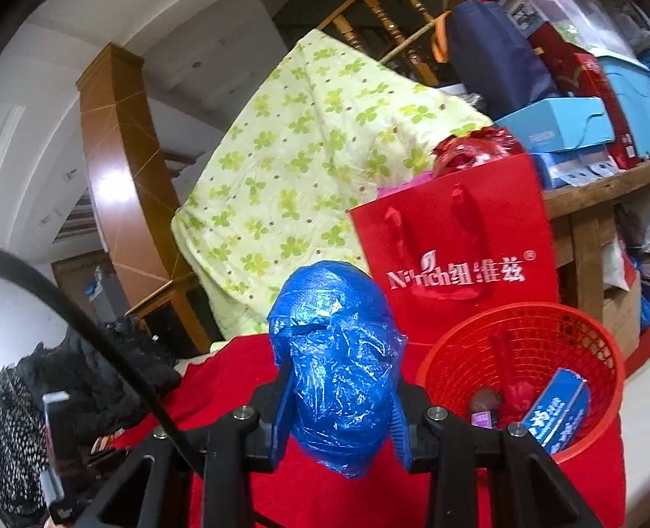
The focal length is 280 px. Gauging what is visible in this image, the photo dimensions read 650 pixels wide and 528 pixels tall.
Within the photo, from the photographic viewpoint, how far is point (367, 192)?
0.931 metres

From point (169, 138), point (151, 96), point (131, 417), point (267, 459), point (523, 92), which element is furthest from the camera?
point (169, 138)

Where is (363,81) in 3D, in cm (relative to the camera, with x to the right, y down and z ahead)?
(13.9, -72.4, 89.7)

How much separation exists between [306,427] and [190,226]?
1.430 metres

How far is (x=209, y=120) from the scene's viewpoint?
3129mm

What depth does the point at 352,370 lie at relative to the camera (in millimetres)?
96

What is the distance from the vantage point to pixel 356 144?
859mm

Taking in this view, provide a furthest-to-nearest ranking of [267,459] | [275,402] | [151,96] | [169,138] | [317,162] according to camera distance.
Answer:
[169,138], [151,96], [317,162], [275,402], [267,459]

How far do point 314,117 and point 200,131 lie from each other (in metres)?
2.881

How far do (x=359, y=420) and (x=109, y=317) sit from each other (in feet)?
15.165

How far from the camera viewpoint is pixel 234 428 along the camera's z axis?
0.066 m

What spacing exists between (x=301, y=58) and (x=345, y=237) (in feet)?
3.243

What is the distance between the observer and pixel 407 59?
1192 millimetres

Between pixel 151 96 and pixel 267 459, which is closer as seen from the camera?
pixel 267 459

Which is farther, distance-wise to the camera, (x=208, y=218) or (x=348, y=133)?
(x=208, y=218)

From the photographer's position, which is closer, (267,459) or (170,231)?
(267,459)

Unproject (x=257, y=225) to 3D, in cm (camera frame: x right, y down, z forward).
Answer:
(-32.0, -18.4, 125.7)

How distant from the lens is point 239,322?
1.316 metres

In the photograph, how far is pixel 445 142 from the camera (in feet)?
1.680

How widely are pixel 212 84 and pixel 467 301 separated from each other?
3479mm

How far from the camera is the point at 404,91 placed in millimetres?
747

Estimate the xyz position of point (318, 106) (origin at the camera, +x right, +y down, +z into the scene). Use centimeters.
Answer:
(-3.3, -66.7, 102.3)

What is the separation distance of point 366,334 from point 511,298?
344 mm
